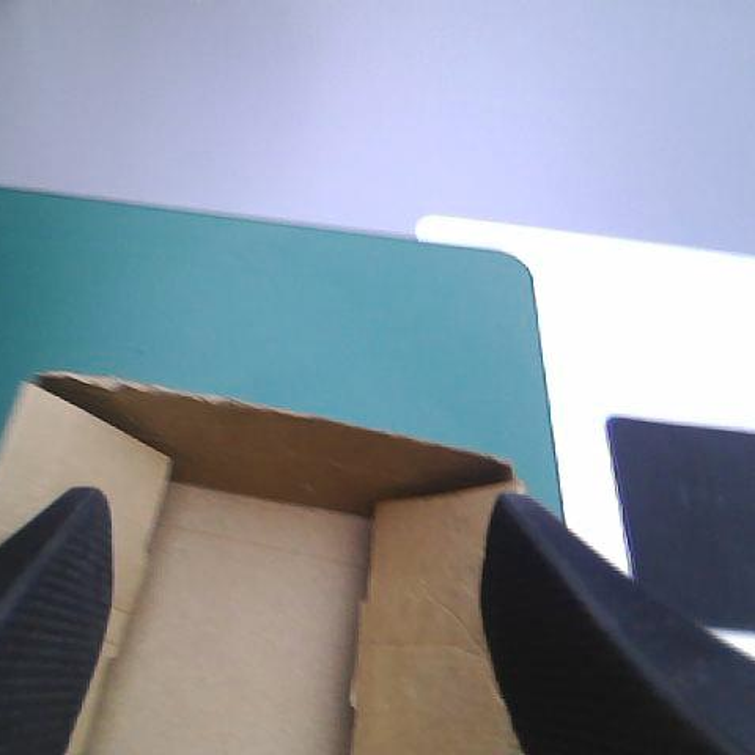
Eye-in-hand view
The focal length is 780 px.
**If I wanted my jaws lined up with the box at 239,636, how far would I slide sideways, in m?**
That's 0.030 m to the left.

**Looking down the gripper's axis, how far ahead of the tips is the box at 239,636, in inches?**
9.9 in along the approach axis.

